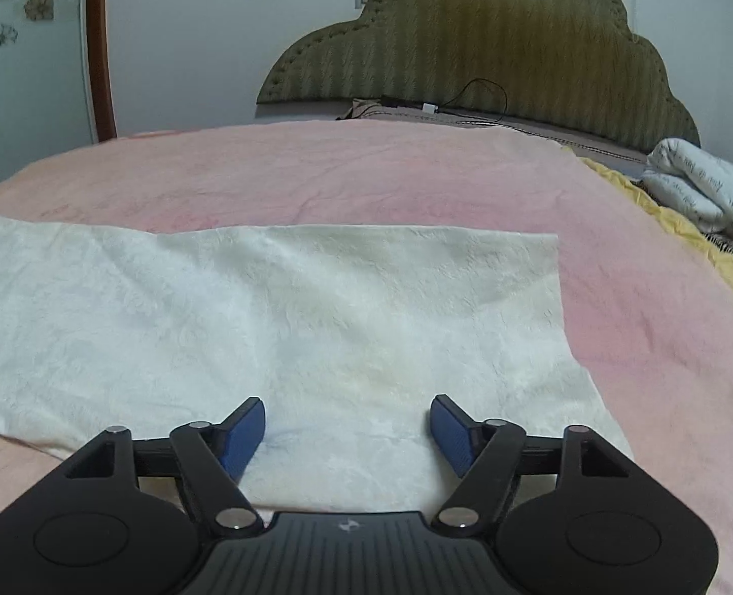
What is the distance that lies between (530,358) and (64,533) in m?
0.183

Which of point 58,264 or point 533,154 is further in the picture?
point 533,154

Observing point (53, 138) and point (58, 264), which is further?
point (53, 138)

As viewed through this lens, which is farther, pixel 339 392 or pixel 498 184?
pixel 498 184

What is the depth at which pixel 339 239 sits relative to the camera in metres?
0.220

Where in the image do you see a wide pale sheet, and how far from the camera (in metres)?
[301,324], 0.183 metres

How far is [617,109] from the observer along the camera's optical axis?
1.230 metres

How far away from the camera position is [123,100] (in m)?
1.266

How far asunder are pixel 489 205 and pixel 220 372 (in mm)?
293

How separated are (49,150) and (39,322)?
145.1cm

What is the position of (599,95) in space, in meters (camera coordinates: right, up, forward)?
(0.989, 0.866, 1.210)

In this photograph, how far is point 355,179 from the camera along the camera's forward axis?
39.2 centimetres

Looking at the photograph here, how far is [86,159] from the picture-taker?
1.804 feet

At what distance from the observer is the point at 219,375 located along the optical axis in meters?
0.156

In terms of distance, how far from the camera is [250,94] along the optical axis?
1316mm

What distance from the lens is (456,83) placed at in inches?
49.27

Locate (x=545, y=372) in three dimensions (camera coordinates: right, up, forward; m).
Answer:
(0.082, -0.033, 0.158)

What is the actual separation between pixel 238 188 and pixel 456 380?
12.19 inches
